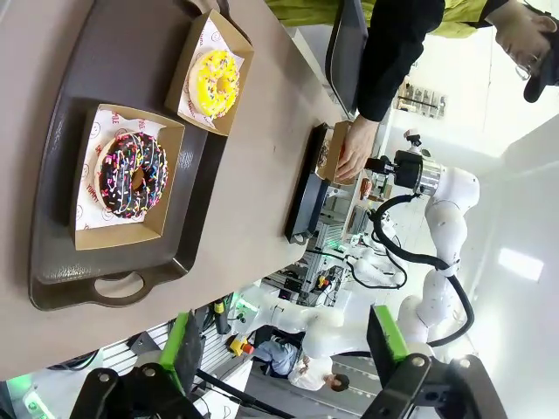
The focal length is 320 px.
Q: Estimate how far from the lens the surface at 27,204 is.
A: approximately 0.8 feet
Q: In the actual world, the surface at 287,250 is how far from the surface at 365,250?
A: approximately 7.4 feet
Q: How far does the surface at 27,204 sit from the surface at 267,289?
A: approximately 8.4 feet
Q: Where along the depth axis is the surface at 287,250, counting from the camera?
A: approximately 3.4 feet
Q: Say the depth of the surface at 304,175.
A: approximately 3.1 feet
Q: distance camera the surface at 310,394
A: approximately 12.4 feet
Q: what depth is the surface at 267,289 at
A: approximately 8.8 feet
